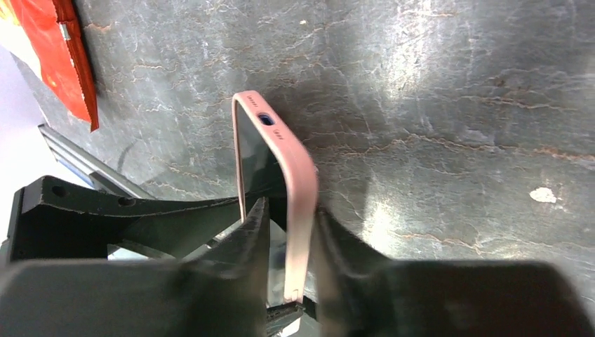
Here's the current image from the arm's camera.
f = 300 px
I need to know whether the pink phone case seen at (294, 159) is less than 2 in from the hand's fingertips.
Yep
